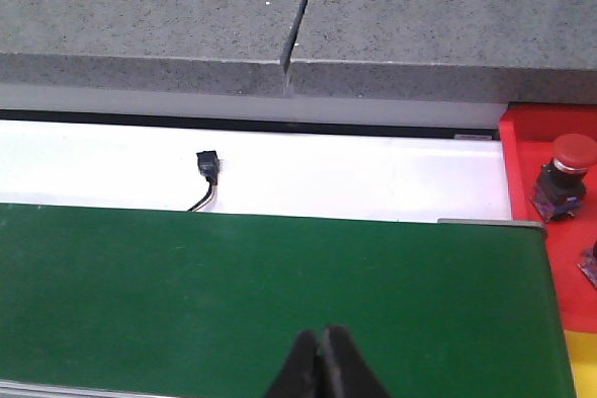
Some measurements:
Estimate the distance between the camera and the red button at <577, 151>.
It's about 15.8 inches away.
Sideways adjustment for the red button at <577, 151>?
Approximately 7.9 inches right.
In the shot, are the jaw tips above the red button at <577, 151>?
No.
